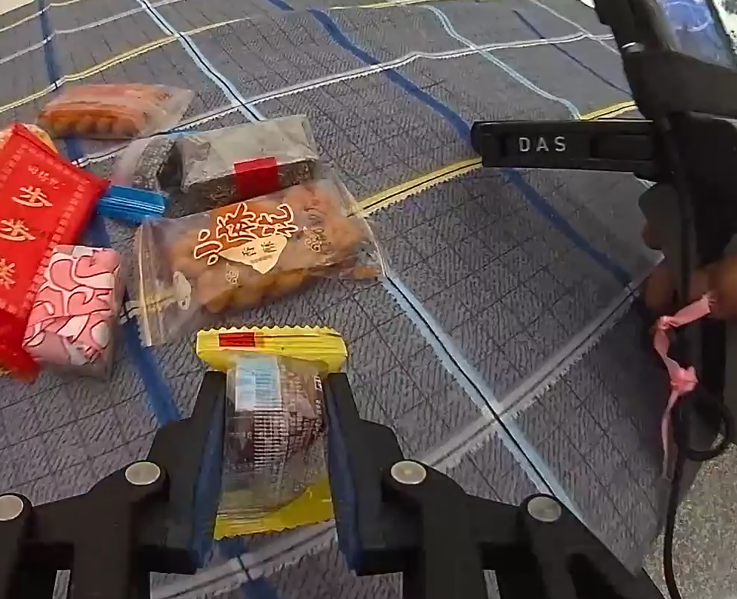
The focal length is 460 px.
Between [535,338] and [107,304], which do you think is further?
[535,338]

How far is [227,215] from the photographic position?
16.9 centimetres

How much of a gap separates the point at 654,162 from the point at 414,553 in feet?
0.483

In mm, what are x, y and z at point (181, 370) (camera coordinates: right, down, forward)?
(-67, 27, 156)

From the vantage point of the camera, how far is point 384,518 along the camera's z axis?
74 mm

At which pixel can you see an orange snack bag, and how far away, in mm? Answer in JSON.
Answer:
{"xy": [109, 111], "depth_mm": 206}

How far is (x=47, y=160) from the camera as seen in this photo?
0.165m

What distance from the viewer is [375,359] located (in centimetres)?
17.0

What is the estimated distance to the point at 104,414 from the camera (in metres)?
0.141

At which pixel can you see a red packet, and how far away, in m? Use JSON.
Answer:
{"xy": [7, 241], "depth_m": 0.138}

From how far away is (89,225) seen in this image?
183 millimetres

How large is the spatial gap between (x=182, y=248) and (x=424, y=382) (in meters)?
0.105

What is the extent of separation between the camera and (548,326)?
19.0cm

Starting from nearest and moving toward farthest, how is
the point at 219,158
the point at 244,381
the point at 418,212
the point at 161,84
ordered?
1. the point at 244,381
2. the point at 219,158
3. the point at 418,212
4. the point at 161,84

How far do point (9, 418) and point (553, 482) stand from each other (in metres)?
0.208

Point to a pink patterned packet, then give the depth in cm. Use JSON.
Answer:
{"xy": [72, 312], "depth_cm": 13.4}

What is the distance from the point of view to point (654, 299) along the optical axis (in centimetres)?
17.8

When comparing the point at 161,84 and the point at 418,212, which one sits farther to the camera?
the point at 161,84

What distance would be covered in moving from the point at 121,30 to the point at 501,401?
0.389 metres

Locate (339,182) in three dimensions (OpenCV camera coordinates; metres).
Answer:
(-0.013, -0.056, 0.215)
